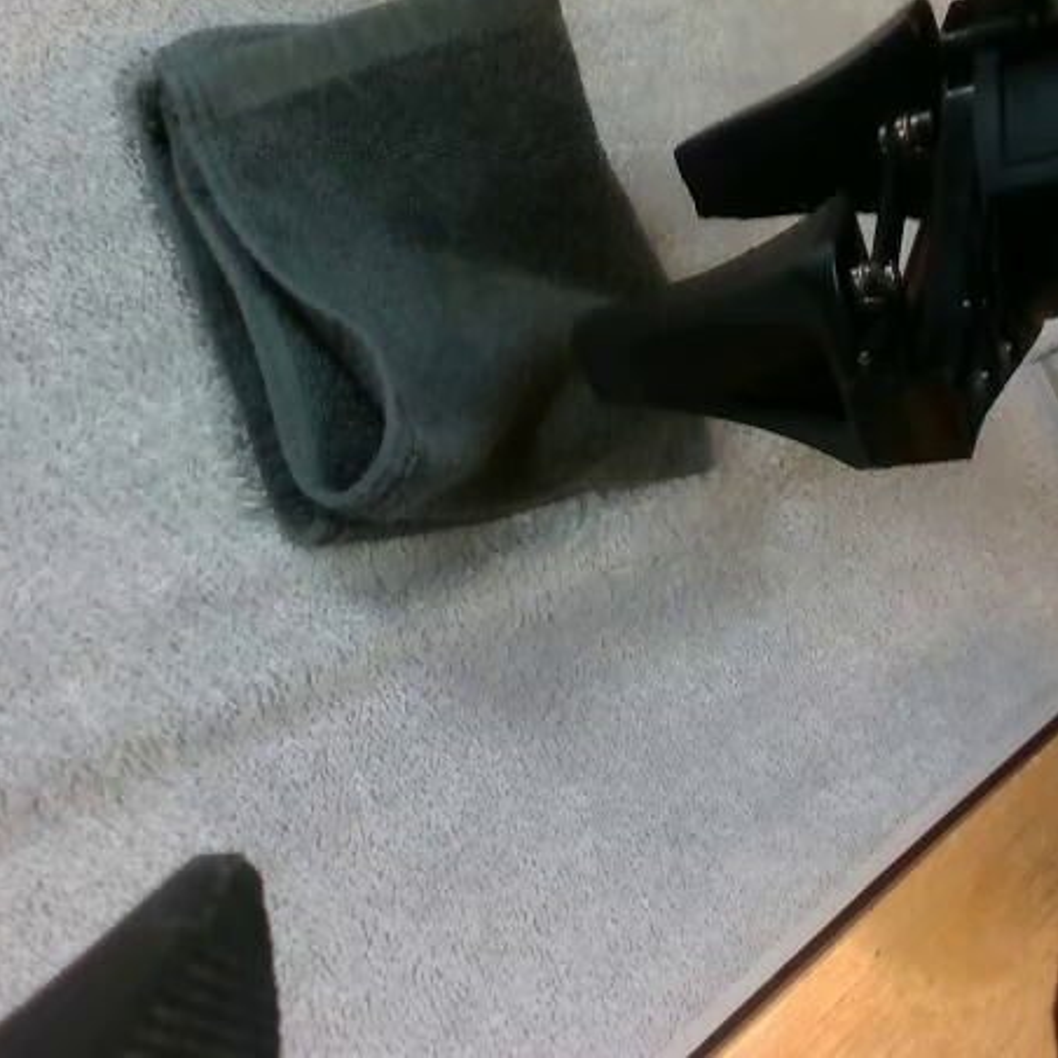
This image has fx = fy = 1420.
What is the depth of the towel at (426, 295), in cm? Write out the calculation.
Actual span ≈ 14.0 cm
Endpoints: (352, 16), (485, 515)
Apparent span = √((485 - 352)² + (515 - 16)²) = 516 px
Depth = focal length × actual span / apparent span = 1420 × 14.0 / 516 = 38.5 cm
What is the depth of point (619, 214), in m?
0.43
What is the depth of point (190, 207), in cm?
37.1
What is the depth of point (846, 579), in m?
0.49
